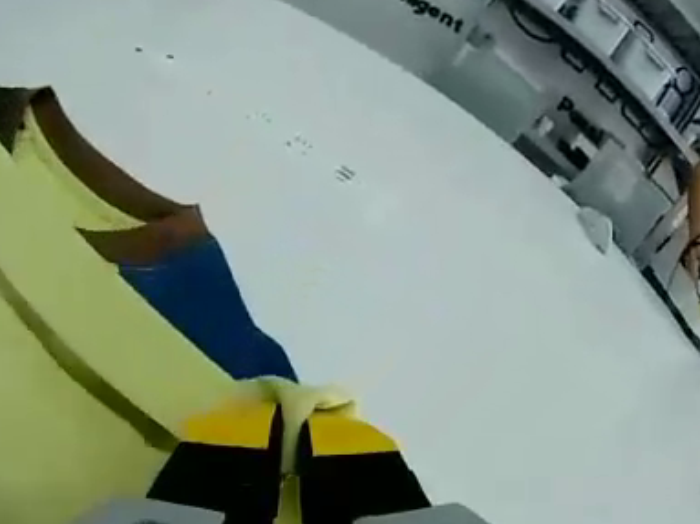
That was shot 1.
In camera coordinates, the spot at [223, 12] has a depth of 19 inches.
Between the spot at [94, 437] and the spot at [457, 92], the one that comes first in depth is the spot at [94, 437].
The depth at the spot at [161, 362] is 5 inches.
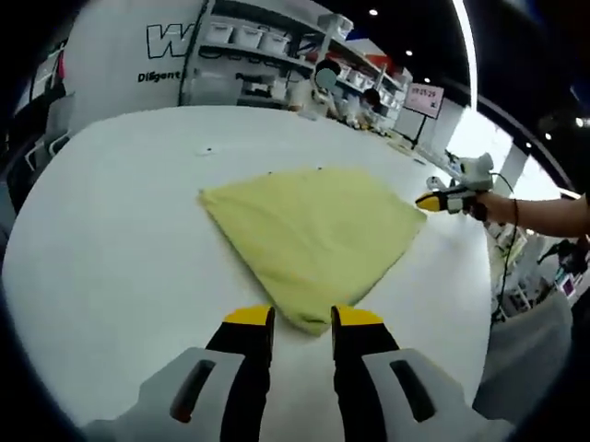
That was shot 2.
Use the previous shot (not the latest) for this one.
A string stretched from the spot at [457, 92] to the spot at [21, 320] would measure 70 inches.
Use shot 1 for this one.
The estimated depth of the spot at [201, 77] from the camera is 12 inches.
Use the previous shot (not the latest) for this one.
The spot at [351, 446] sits 3 inches from the camera.
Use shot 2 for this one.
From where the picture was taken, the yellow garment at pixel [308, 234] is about 9 inches away.
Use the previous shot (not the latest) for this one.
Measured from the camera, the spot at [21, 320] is 4 inches away.
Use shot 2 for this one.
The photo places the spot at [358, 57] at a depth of 87 inches.
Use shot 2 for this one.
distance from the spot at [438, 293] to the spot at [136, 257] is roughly 14 inches
